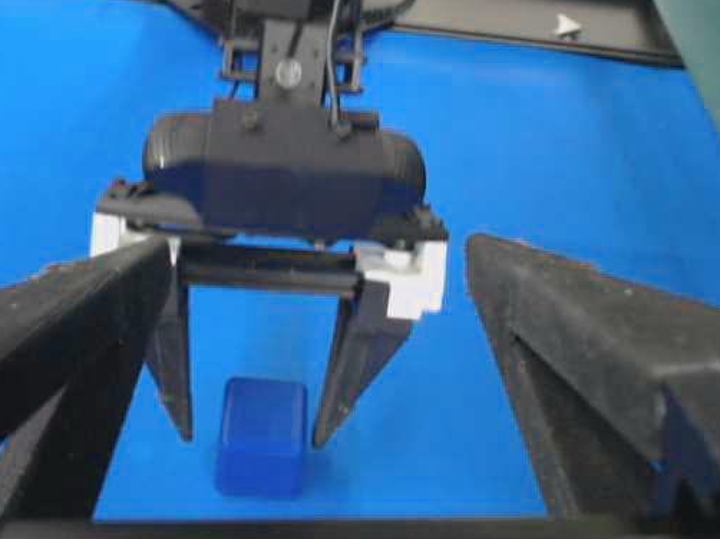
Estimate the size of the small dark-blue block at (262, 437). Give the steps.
True size ~ 5.5 cm
Opposite edges: (256, 497), (268, 379)
Size in pixels = sqrt((268 - 256)**2 + (497 - 379)**2) = 119 px
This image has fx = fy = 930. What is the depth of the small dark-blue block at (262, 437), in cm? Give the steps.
Distance from the camera = focal length * true size / size in pixels = 930 * 5.5 / 119 = 43.0 cm
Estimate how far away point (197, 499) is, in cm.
42.9
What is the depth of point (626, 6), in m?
0.900
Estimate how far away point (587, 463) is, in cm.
11.8
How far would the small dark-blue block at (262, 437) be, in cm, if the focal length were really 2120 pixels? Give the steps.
Distance from the camera = focal length * true size / size in pixels = 2120 * 5.5 / 119 = 98.0 cm
